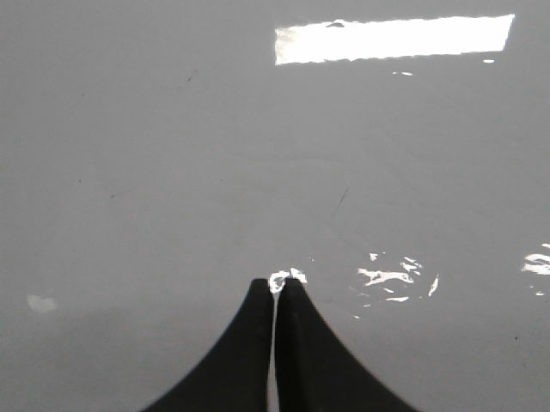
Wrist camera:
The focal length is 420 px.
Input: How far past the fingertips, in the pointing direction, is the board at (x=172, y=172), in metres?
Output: 0.118m.
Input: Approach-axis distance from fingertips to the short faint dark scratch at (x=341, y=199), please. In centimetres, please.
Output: 10.8cm.
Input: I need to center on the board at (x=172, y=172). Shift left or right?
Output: Left.
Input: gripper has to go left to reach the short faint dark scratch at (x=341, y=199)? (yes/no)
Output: No.
